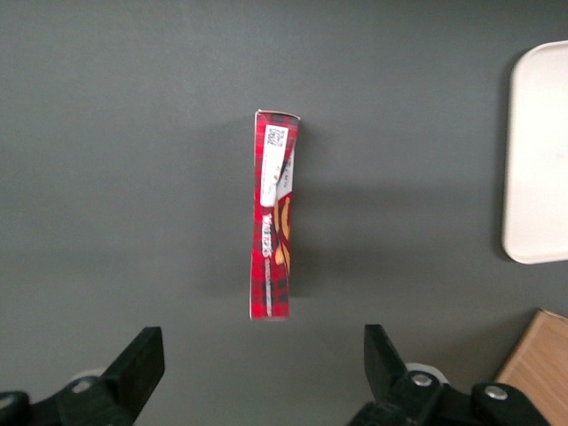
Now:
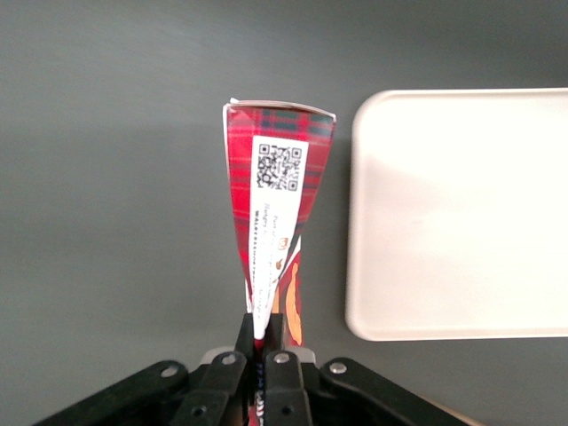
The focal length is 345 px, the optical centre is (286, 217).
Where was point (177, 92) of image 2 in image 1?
[369, 67]
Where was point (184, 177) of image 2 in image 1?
[371, 136]
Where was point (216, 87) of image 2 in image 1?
[400, 59]
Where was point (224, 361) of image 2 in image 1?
on the gripper
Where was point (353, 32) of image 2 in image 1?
[512, 2]
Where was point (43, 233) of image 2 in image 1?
[252, 196]
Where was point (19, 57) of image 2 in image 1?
[247, 51]
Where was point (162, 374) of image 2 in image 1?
on the gripper
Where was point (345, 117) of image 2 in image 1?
[503, 74]
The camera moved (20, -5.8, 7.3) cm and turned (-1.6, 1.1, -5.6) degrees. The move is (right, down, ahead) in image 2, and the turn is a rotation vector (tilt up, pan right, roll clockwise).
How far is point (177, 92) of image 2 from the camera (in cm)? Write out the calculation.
In image 1: (369, 67)
Lens distortion: small
With the camera's turn undone = (369, 67) rotated by (1.6, -1.1, 5.6) degrees = (378, 65)
Parallax in x = 378 − 177 = 201 px
Pixels from centre = 378 − 286 = 92 px
Depth = (focal length × move right − pixels from centre × move ahead) ÷ parallax = (345 × 20 − 92 × 7.3) ÷ 201 = (6900 − 671.6) ÷ 201 = 6228.4 ÷ 201 = 31.0 cm
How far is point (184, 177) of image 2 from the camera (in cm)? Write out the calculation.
In image 1: (371, 136)
Lens distortion: small
With the camera's turn undone = (371, 136) rotated by (1.6, -1.1, 5.6) degrees = (373, 135)
Parallax in x = 373 − 184 = 189 px
Pixels from centre = 373 − 286 = 87 px
Depth = (focal length × move right − pixels from centre × move ahead) ÷ parallax = (345 × 20 − 87 × 7.3) ÷ 189 = (6900 − 635.1) ÷ 189 = 6264.9 ÷ 189 = 33.1 cm
